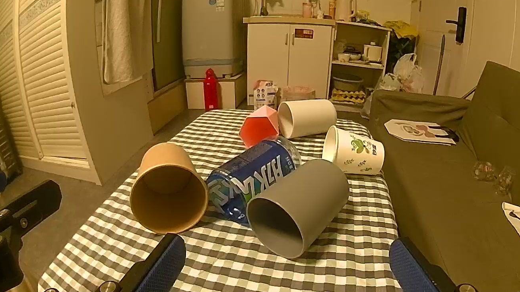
> The arm sets a ruler down so it separates the white cup at (353, 154) from the brown paper cup at (168, 195). Which side of the ruler is the brown paper cup at (168, 195) on in the image, left or right?
a: left
b: right
a
> With image x growing to the right, if the target is the white cup at (353, 154) and the gripper is at the brown paper cup at (168, 195), is the error (target x minus gripper x) negative or positive?
a: negative
b: positive
b
